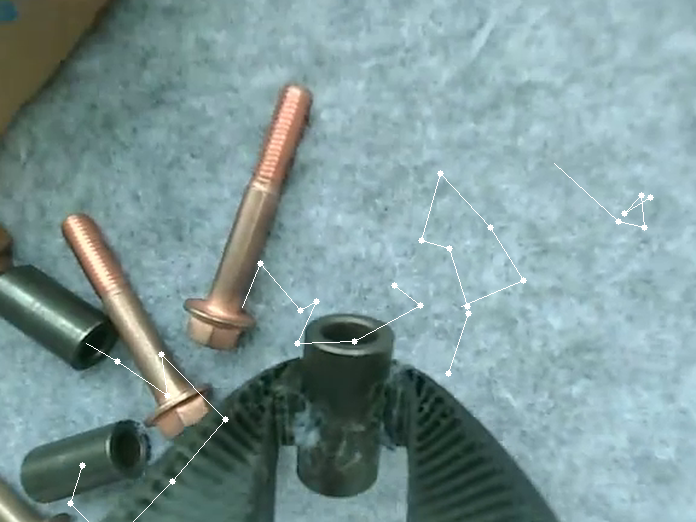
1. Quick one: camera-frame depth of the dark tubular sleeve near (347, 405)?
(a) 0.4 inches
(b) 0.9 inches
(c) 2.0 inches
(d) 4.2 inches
d
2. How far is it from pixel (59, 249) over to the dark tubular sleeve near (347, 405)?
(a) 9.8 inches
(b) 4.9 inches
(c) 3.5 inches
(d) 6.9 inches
b
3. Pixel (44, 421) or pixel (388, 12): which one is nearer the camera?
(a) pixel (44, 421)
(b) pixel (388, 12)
b
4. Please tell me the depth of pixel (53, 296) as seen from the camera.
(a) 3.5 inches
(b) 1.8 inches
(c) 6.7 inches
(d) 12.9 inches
c
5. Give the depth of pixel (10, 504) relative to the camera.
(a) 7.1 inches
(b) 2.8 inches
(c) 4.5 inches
a
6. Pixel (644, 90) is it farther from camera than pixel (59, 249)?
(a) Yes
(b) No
b
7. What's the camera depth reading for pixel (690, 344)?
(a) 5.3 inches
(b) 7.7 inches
a
